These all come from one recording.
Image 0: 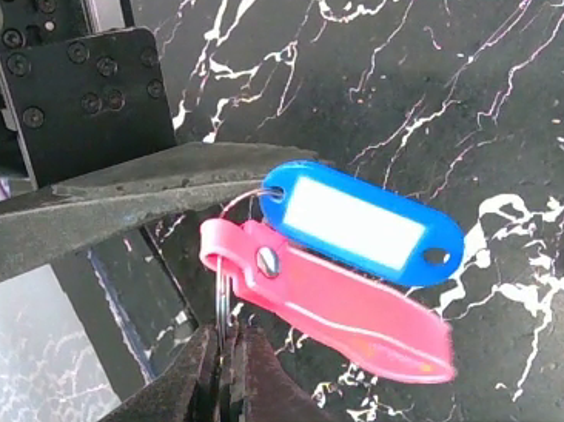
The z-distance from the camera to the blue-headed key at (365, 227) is 144 mm.
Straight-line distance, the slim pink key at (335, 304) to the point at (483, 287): 150 mm.
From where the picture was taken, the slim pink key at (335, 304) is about 147 mm away.
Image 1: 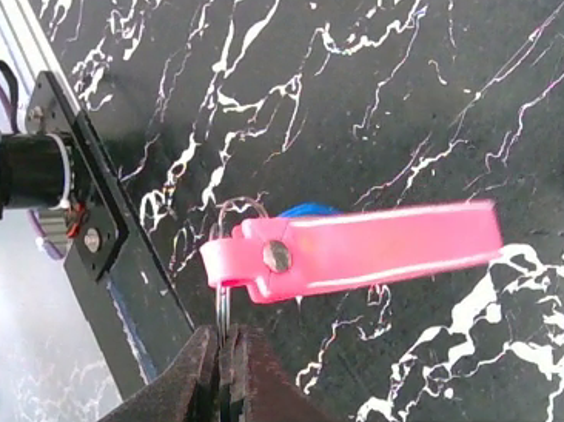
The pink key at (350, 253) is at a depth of 150 mm.
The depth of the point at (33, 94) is 564 mm.
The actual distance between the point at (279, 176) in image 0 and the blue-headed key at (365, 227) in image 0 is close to 24 mm.
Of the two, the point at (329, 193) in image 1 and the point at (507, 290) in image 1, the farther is the point at (329, 193) in image 1.
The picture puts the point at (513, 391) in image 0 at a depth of 267 mm.
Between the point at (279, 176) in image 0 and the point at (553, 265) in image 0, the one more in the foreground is the point at (279, 176) in image 0.
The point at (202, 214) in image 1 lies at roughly 392 mm from the camera.
